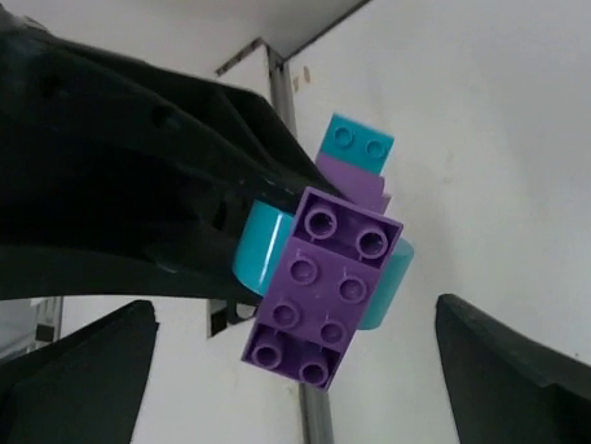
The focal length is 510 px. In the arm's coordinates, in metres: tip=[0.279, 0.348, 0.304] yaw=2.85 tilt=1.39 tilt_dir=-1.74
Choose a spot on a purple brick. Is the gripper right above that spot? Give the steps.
Purple brick: at (364, 187)
Going straight down, the gripper lands at: (319, 318)
Gap right in the image ≈ 0.000 m
Gap up in the image ≈ 0.067 m
Image right, in the arm's axes = (cos(yaw), sin(yaw)) = (cos(2.85), sin(2.85)) = (-0.958, 0.287)
Image up, in the arm's axes = (-sin(yaw), cos(yaw)) = (-0.287, -0.958)
Move = gap right · image right + gap up · image up = 0.000 · (-0.958, 0.287) + 0.067 · (-0.287, -0.958) = (-0.019, -0.064) m
Goal = tip + move = (0.279, 0.348) + (-0.019, -0.064) = (0.260, 0.284) m
Length of the move = √((-0.019)² + (-0.064)²) = 0.067 m
Lined up (within 0.02 m)? 0.067 ≥ 0.02, so no
